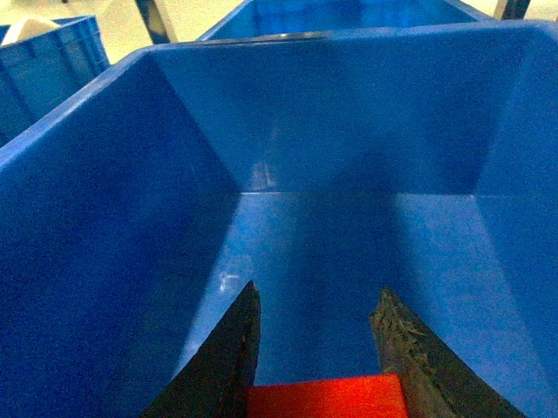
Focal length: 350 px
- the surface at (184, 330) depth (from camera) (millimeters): 296
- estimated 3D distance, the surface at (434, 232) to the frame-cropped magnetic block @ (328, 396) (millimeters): 311
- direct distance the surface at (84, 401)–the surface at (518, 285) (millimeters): 336
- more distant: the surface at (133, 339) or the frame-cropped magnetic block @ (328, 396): surface at (133, 339)
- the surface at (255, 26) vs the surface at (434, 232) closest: surface at (434, 232)
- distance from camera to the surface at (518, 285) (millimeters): 278
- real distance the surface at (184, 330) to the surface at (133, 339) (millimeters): 43
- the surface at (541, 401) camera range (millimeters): 230
